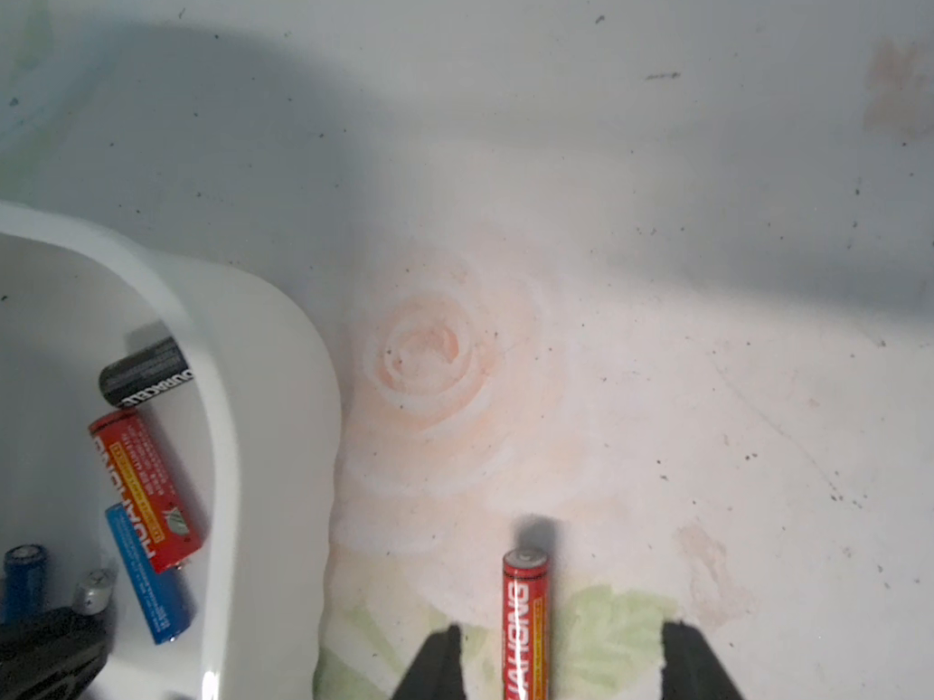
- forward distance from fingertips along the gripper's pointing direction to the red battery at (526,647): 4.9 cm
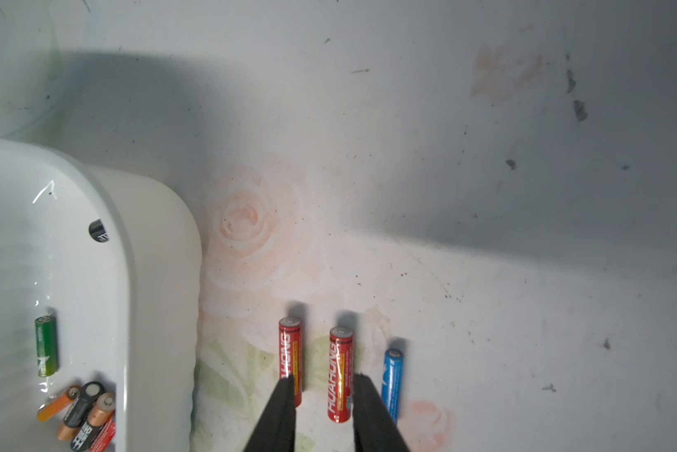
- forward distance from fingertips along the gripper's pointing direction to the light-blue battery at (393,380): 3.7 cm
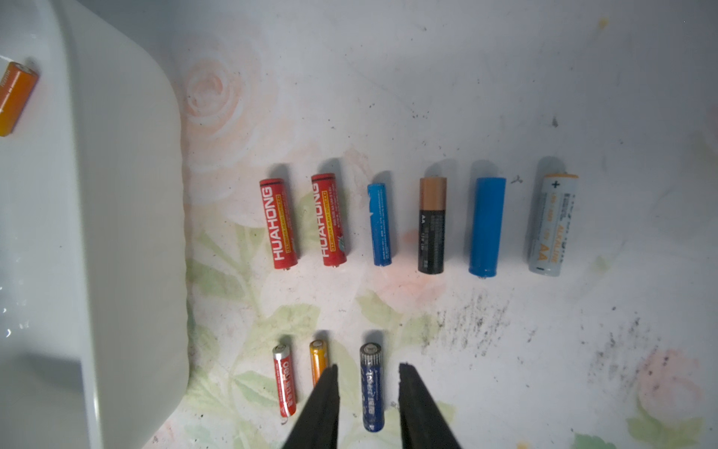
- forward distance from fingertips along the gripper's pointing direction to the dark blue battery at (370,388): 3.3 cm
